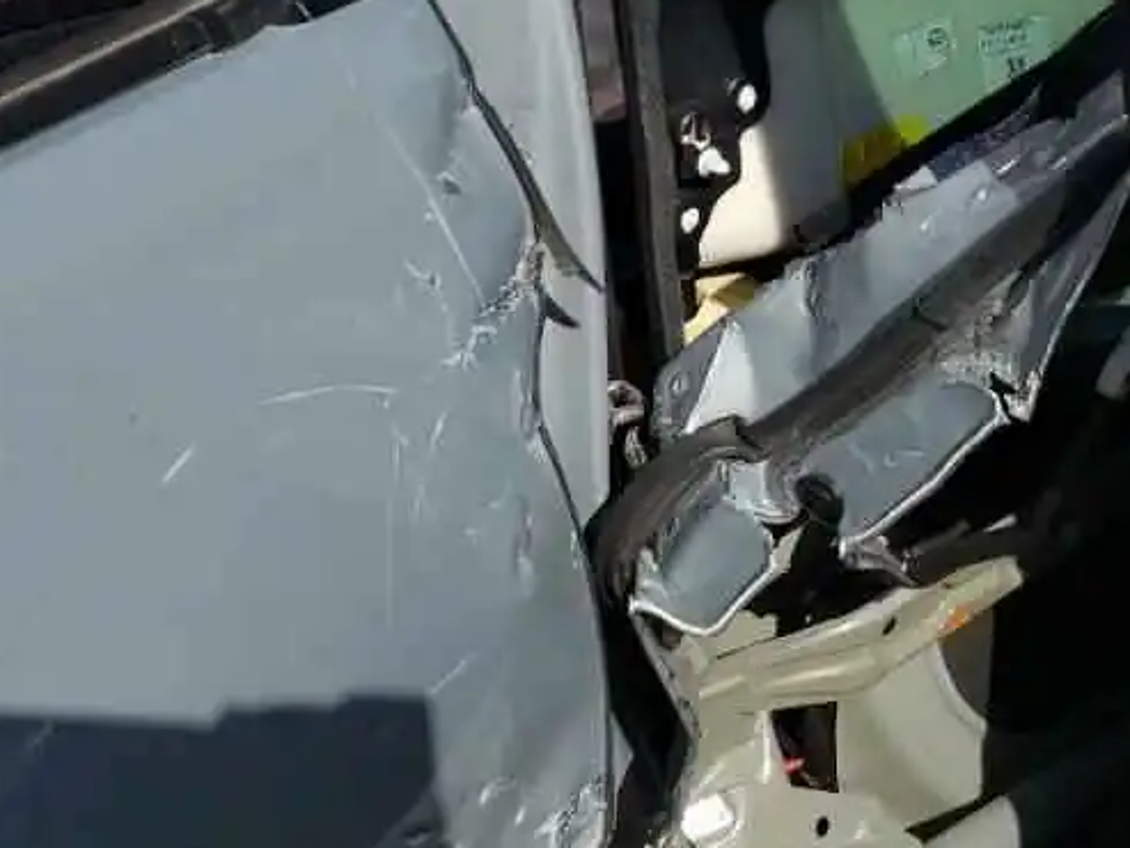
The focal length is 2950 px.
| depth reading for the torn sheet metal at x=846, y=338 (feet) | 6 |
